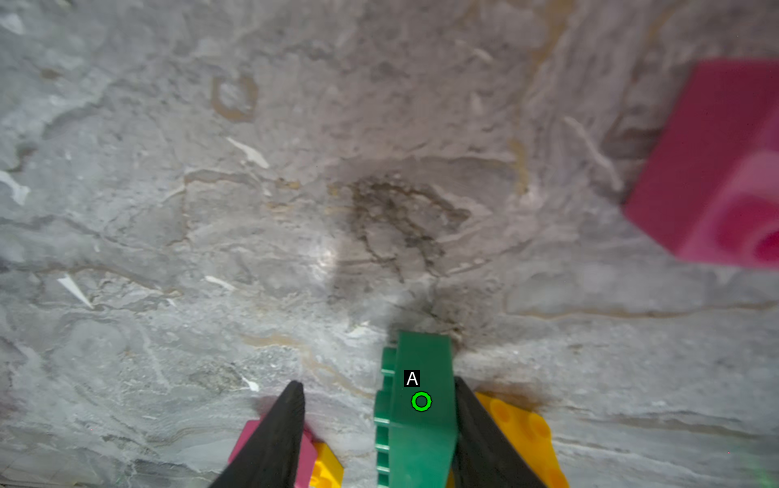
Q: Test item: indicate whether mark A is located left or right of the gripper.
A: right
